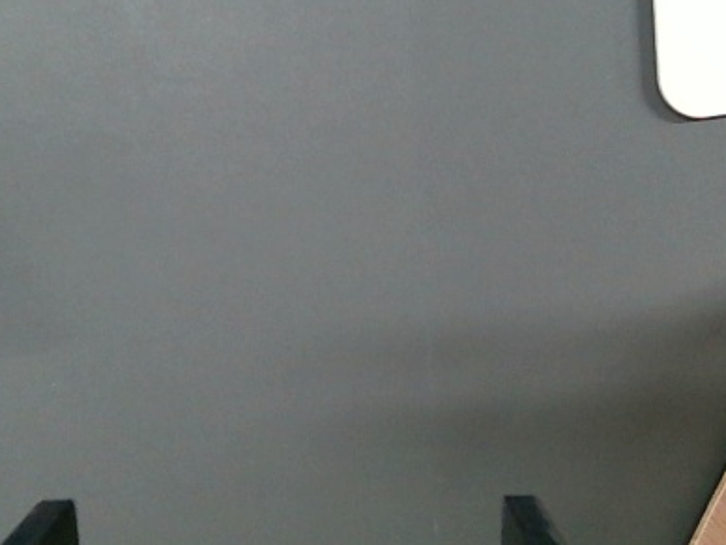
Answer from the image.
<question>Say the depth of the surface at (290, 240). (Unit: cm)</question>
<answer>59.1 centimetres</answer>
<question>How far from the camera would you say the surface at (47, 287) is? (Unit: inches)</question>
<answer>23.1 inches</answer>
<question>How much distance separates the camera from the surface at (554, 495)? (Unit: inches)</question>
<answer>25.5 inches</answer>
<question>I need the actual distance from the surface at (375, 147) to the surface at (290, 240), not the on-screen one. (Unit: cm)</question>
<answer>10.1 centimetres</answer>
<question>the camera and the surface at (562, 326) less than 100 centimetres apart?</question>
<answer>yes</answer>
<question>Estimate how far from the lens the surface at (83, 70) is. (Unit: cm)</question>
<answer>55.7 centimetres</answer>
